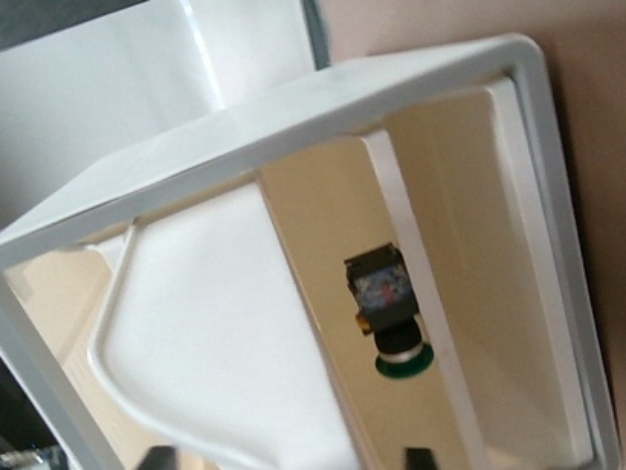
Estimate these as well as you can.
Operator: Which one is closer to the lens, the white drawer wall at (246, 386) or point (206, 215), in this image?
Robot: The white drawer wall at (246, 386).
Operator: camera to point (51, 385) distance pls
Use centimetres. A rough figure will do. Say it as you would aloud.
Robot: Twenty-nine centimetres.
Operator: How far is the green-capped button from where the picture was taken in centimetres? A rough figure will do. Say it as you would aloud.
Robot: Thirty-five centimetres.
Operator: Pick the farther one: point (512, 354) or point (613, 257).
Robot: Point (512, 354).
